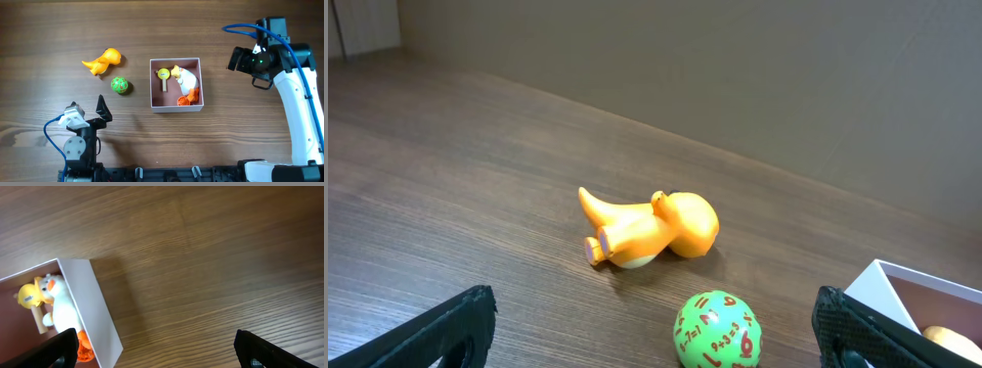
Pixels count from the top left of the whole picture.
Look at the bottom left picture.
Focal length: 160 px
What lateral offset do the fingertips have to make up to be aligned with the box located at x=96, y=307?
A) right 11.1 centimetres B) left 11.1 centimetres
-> B) left 11.1 centimetres
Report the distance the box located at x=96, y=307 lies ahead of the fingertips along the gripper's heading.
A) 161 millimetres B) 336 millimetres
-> A) 161 millimetres
